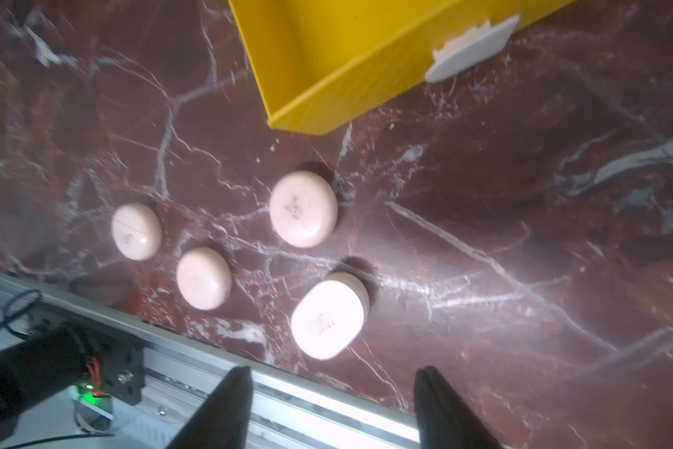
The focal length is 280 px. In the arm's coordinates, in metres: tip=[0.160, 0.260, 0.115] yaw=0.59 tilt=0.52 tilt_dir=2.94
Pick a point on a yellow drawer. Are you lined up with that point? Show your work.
Yellow drawer: pixel (342, 36)
Spot straight below the gripper: (391, 283)
Error right in the image ~ -0.034 m
Error up in the image ~ 0.151 m
Image right, in the arm's axes = (cos(yaw), sin(yaw)) = (cos(0.59), sin(0.59)) = (0.831, 0.556)
Image up, in the arm's axes = (-sin(yaw), cos(yaw)) = (-0.556, 0.831)
Move = error right * image right + error up * image up = -0.034 * (0.831, 0.556) + 0.151 * (-0.556, 0.831) = (-0.112, 0.107) m
New position = tip + move = (0.160, 0.260) + (-0.112, 0.107) = (0.048, 0.367) m
Length of the move = sqrt((-0.112)**2 + 0.107**2) = 0.155 m
Lined up (within 0.02 m)? 0.155 >= 0.02, so no
